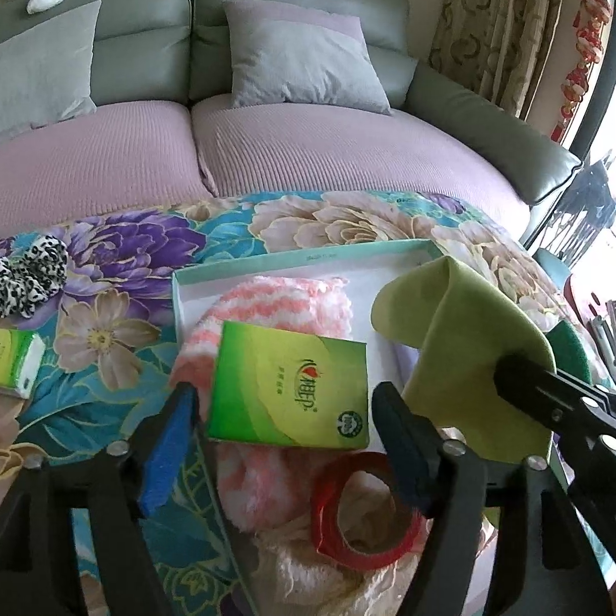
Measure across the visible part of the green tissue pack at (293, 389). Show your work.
True size ≈ 4.5 cm
Opposite edges: (286, 445), (302, 333)
Apparent size = sqrt((302 - 286)^2 + (445 - 333)^2) = 113 px
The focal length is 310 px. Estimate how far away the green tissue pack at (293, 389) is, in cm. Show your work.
Distance from the camera = focal length * true size / apparent size = 310 * 4.5 / 113 = 12.3 cm
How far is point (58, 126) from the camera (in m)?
0.432
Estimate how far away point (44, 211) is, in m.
0.285
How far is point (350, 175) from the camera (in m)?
0.416
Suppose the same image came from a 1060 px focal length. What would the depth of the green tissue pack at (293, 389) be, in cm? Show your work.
Distance from the camera = focal length * true size / apparent size = 1060 * 4.5 / 113 = 42.2 cm
